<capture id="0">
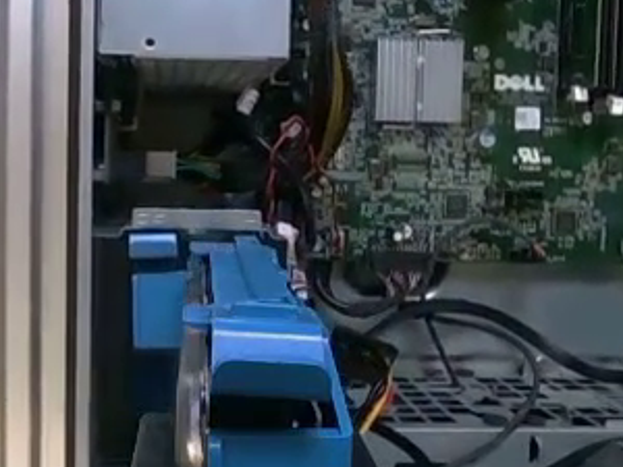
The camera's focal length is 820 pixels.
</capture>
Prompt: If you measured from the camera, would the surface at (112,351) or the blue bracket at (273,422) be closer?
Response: blue bracket at (273,422)

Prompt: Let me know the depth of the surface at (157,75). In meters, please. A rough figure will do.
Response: 0.31

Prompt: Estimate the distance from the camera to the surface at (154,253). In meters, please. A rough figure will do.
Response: 0.27

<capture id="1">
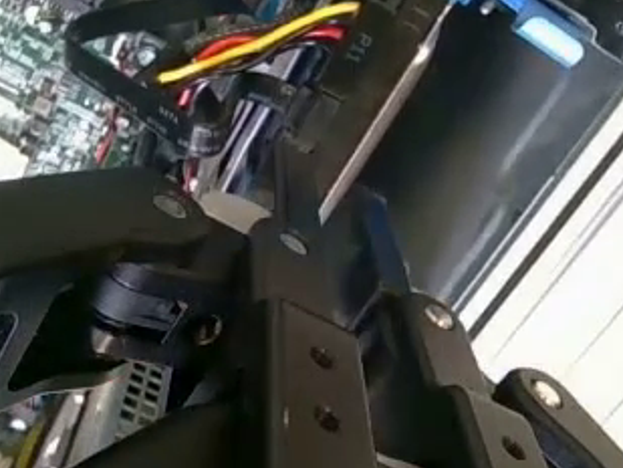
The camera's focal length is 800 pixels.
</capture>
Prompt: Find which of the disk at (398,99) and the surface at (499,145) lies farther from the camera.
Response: surface at (499,145)

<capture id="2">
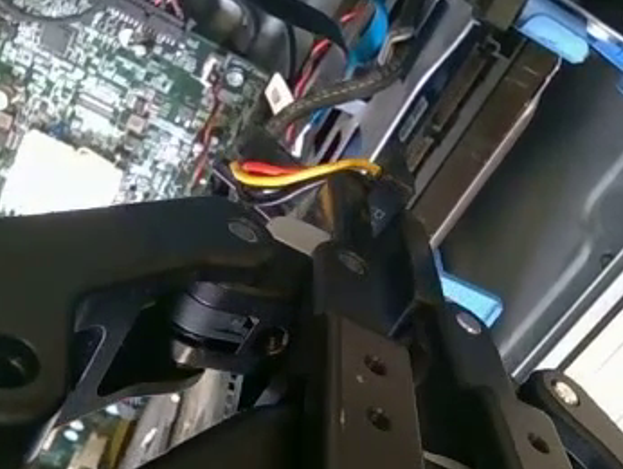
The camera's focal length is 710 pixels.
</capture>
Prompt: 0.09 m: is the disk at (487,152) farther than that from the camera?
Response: yes

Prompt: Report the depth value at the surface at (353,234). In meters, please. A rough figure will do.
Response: 0.14

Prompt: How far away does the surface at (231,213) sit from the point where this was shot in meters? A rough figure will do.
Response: 0.11

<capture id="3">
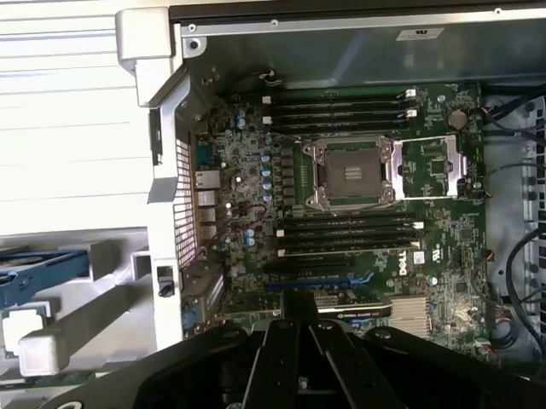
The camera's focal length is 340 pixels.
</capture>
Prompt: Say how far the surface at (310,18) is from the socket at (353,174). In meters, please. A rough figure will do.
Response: 0.18

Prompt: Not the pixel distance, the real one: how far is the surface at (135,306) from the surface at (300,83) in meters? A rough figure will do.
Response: 0.30

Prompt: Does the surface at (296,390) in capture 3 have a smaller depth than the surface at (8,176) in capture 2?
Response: yes

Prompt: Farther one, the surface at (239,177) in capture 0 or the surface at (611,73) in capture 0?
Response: surface at (611,73) in capture 0

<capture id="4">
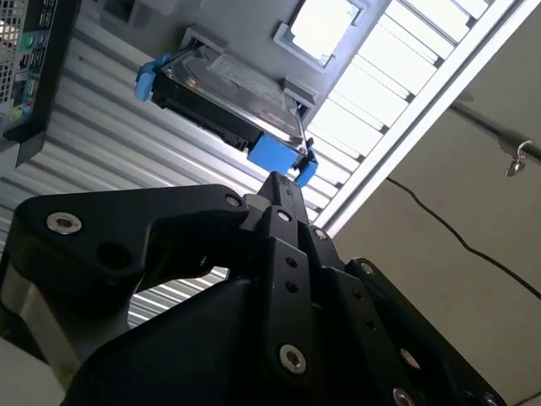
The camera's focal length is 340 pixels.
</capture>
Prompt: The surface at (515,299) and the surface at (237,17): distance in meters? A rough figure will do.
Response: 1.89

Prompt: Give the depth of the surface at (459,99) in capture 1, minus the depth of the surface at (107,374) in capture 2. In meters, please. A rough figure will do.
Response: 0.18

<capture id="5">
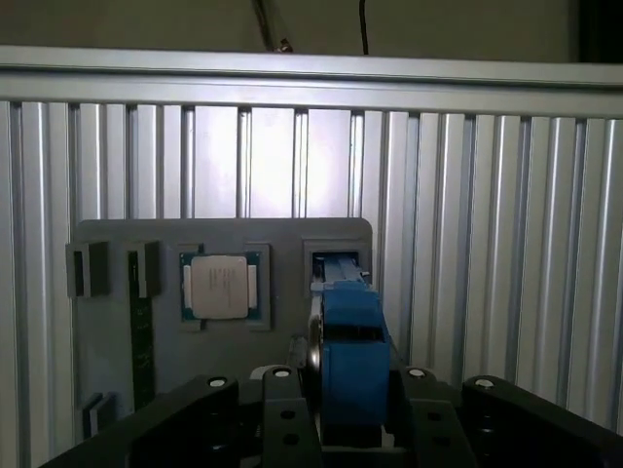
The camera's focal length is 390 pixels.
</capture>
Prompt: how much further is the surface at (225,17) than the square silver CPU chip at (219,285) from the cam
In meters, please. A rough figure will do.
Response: 0.77

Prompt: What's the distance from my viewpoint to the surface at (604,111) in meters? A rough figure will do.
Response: 0.27

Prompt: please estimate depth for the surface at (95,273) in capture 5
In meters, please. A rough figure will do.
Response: 0.25

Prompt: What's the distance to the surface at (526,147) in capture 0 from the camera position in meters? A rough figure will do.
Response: 0.44

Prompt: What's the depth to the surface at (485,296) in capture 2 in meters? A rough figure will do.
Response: 0.20

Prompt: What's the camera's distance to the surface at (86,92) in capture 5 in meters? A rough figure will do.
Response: 0.26

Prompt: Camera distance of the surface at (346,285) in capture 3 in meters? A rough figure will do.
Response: 0.34

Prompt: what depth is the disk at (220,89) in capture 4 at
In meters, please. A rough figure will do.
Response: 0.21

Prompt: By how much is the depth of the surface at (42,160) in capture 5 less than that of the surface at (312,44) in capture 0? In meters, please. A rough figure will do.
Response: 0.09

